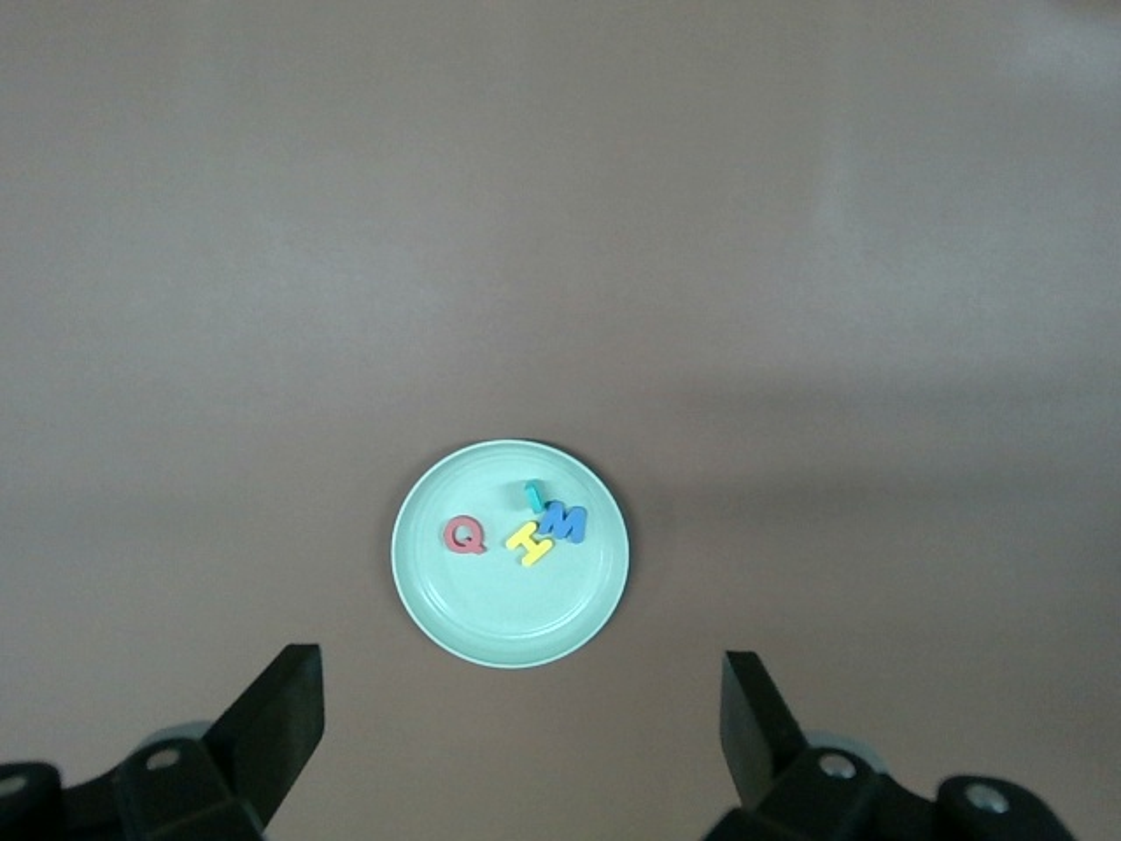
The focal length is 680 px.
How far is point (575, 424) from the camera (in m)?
0.59
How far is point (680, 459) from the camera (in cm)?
59.1
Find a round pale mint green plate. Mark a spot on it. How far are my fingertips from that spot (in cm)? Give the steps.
Where the fingertips would meet: pixel (523, 684), depth ~ 16.4 cm
Round pale mint green plate: pixel (503, 614), depth ~ 60.1 cm
Forward = object depth - fingertip depth = 60.1 - 16.4 = 43.7 cm
Right of the fingertips ~ -4.5 cm
Down from the fingertips ~ 10.3 cm
Distance = sqrt(forward**2 + right**2 + down**2) = sqrt(43.7**2 + (-4.5)**2 + 10.3**2) = 45.1 cm
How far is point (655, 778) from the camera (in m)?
0.63
